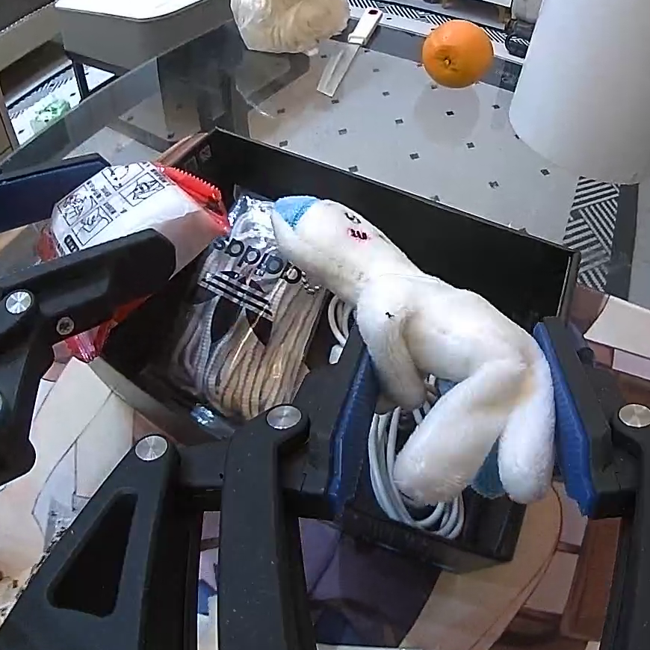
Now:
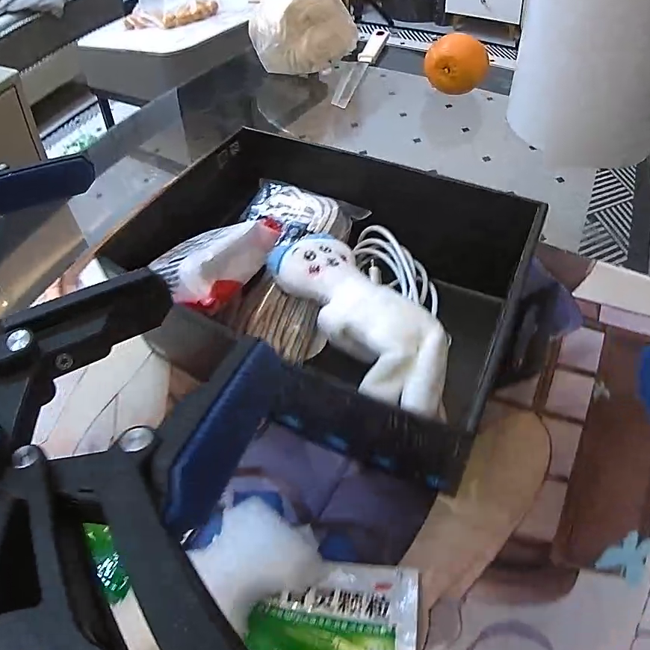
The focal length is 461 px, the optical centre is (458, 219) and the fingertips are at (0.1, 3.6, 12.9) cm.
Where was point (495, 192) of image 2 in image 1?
[520, 234]
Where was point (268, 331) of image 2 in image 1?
[245, 383]
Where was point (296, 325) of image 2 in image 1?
[278, 375]
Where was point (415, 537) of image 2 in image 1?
[418, 616]
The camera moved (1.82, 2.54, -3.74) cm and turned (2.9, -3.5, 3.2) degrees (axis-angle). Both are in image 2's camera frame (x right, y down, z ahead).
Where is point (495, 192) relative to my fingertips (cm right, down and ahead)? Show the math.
Match in image 1: (520, 234)
Lens distortion: small
Without the rotation = (520, 234) rotated by (-2.9, 3.5, -3.2) degrees = (551, 253)
Disparity in y = 253 - 192 = 61 px
Pixels from centre = 253 - 219 = 34 px
Depth = (focal length × move down - pixels from centre × move ahead) / disparity = (461 × 2.54 - 34 × (-3.74)) / 61 = (1170.94 - (-127.16)) / 61 = 1298.1 / 61 = 21.3 cm
Right of the camera = (x - centre x) × depth / focal length = (495 - 458) × 21.3 / 461 = 1.7 cm
Down from the camera = (y - centre y) × depth / focal length = (192 - 219) × 21.3 / 461 = -1.2 cm
Offset = (right, down, depth) - fingertips = (1.7, -1.2, 21.3) - (0.1, 3.6, 12.9) = (1.6, -4.8, 8.4) cm
Would the fingertips close on that exact spot? no
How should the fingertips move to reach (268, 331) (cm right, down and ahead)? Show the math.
Match in image 1: (245, 383)
Lens distortion: too large to triangulate
Depth by eye ≈ 19.0 cm
Right of the camera ≈ -8.5 cm
Down from the camera ≈ 5.0 cm
Offset = (right, down, depth) - fingertips = (-8.5, 5.0, 19.0) - (0.1, 3.6, 12.9) = (-8.6, 1.4, 6.1) cm
Would the fingertips close on that exact spot? no
